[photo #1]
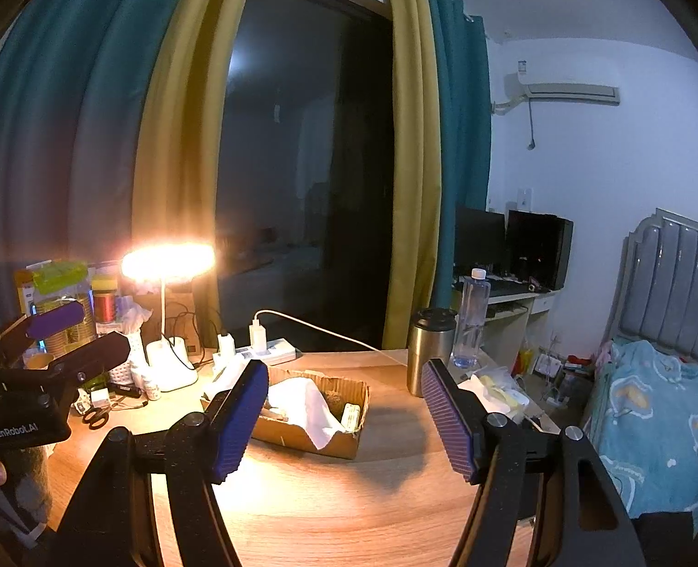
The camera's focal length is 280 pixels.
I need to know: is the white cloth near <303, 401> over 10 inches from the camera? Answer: Yep
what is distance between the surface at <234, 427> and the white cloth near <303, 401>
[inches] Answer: Approximately 11.9 inches
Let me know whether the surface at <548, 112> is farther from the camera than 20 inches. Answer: Yep
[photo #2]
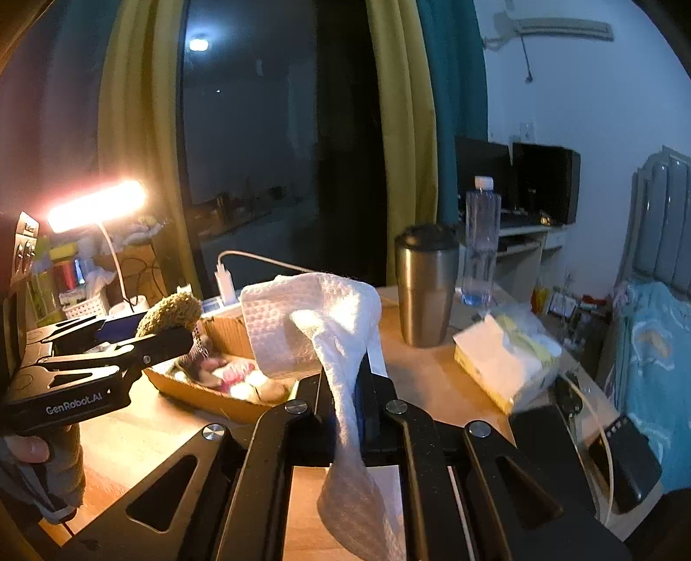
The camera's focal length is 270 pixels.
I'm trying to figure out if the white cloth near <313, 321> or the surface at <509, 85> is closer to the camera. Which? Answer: The white cloth near <313, 321>
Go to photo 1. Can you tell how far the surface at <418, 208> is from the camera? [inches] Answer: Approximately 40.0 inches
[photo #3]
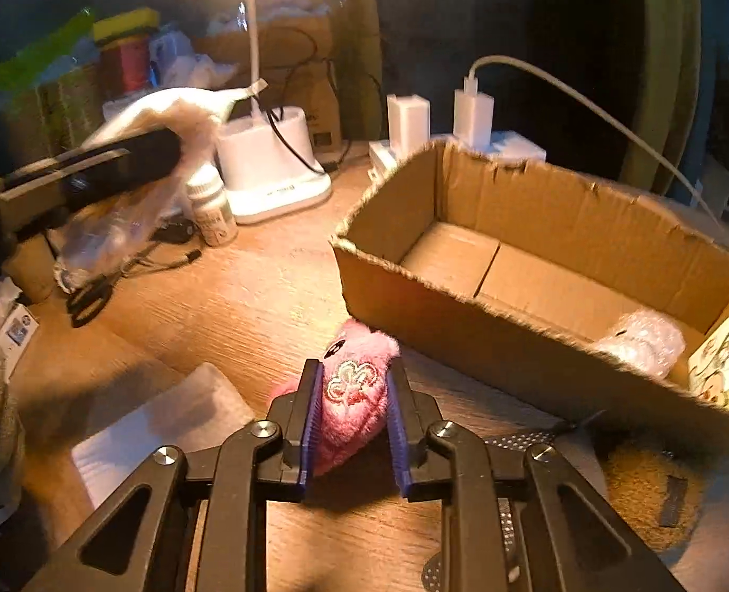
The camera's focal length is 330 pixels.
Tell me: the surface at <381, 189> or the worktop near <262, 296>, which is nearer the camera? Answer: The surface at <381, 189>
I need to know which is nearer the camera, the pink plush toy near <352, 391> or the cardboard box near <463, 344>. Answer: The pink plush toy
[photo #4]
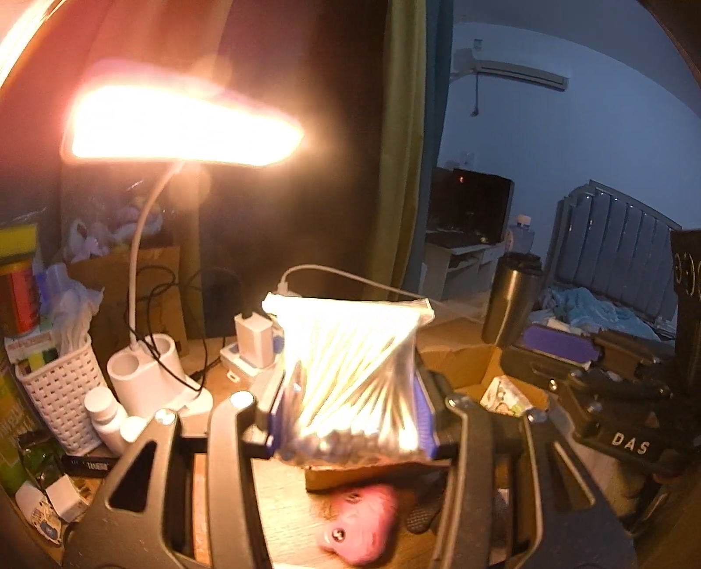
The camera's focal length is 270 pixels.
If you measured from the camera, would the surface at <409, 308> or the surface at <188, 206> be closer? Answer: The surface at <409, 308>
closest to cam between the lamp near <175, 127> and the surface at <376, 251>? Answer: The lamp near <175, 127>
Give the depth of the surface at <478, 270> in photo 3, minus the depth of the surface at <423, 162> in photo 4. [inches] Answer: -29.9 inches
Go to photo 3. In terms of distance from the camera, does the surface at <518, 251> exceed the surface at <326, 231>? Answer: Nope
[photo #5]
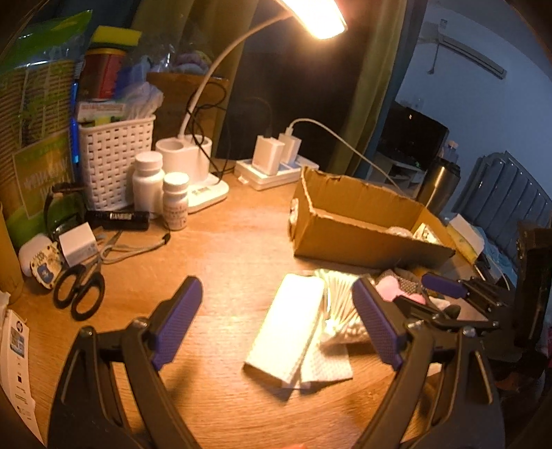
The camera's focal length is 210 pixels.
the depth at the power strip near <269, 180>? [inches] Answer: Approximately 14.1 inches
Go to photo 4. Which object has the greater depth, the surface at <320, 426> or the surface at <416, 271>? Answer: The surface at <416, 271>
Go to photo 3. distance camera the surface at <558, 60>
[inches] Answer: Approximately 18.7 inches
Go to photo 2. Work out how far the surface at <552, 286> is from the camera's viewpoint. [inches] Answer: Approximately 58.4 inches
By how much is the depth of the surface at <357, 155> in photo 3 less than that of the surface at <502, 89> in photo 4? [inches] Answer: 43.4 inches
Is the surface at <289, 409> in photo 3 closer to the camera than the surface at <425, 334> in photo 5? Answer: Nope
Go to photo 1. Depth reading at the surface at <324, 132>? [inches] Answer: Approximately 40.0 inches
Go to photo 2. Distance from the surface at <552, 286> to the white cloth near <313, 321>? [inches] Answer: Approximately 78.7 inches
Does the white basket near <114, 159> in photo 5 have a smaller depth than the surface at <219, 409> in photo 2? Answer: Yep
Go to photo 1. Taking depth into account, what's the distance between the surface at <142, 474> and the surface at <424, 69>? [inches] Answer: Approximately 51.7 inches
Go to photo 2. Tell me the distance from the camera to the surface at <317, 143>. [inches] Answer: Approximately 34.3 inches
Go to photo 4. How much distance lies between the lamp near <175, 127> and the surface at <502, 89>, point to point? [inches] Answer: Approximately 94.8 inches
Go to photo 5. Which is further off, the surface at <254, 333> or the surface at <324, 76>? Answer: The surface at <324, 76>
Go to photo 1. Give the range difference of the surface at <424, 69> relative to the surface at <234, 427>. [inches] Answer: Approximately 31.7 inches
